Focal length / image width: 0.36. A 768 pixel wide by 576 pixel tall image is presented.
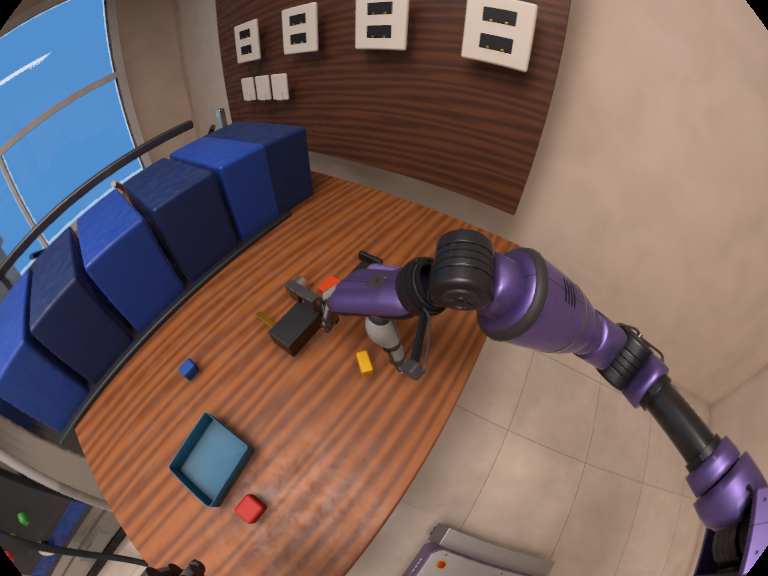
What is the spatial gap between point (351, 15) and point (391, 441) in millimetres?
1764

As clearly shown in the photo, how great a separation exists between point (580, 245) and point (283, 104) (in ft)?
6.952

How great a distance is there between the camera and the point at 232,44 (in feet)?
4.271

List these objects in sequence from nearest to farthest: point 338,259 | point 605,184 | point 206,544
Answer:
1. point 206,544
2. point 338,259
3. point 605,184

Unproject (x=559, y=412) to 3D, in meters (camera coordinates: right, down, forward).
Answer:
(1.078, 0.765, 1.357)

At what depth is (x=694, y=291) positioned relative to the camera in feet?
3.141

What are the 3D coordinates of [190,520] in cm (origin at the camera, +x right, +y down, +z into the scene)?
(-46.0, 55.2, 37.9)

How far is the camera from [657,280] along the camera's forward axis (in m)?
1.126

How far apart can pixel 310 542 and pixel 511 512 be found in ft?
3.888

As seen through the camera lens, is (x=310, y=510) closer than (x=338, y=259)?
Yes

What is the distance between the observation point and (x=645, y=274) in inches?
45.98

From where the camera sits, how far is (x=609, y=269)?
132.3cm

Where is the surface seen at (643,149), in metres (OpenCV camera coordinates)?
(1.264, -0.675, 0.812)

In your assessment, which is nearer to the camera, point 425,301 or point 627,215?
point 425,301

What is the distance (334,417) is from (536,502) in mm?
1322

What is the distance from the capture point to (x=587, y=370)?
5.025 ft

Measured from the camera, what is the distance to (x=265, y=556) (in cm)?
36.3

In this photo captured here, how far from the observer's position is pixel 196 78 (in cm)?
204.1

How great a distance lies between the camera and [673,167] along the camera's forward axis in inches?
29.20

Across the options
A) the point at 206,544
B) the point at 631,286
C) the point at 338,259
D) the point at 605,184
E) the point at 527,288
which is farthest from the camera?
the point at 631,286

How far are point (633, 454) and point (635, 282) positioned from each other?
1.164 m

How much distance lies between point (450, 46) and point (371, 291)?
3.833 ft

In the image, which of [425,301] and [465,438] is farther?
[465,438]
